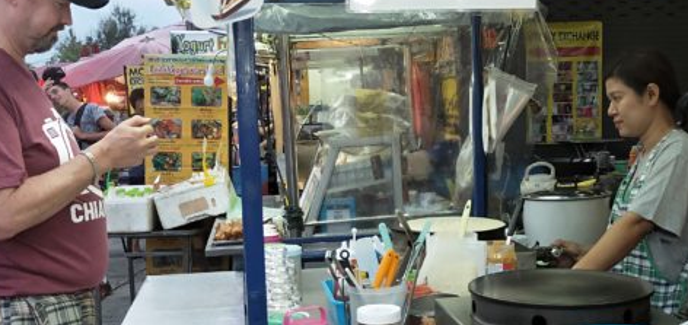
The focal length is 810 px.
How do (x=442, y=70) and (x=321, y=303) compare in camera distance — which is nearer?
(x=321, y=303)

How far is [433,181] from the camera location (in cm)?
507

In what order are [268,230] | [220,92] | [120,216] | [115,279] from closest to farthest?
[268,230], [120,216], [220,92], [115,279]

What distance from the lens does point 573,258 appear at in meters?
2.99

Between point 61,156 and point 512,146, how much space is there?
3.15 m

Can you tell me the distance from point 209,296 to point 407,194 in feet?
6.83

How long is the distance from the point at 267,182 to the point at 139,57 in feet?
19.5

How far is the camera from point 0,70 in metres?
2.09

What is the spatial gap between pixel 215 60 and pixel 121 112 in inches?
289

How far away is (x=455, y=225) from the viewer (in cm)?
259

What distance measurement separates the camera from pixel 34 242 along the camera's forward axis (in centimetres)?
212

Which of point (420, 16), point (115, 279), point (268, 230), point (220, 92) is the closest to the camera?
point (268, 230)

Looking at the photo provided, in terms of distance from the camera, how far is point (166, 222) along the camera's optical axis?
5.44 meters

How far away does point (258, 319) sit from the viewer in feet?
5.66

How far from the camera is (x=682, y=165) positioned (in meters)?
2.42

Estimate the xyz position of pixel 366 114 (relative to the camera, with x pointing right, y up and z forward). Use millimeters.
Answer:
(149, 309, 5239)

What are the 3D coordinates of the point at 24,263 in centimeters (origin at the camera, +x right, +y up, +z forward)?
(-81, -26, 211)

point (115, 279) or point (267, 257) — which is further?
point (115, 279)

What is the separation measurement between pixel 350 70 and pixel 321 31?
3.48 feet

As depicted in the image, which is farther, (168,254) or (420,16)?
(168,254)

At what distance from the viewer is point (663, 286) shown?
2484 mm

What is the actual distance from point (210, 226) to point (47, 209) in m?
3.77

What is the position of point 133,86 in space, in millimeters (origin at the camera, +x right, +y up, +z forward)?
(-2276, 816, 9028)
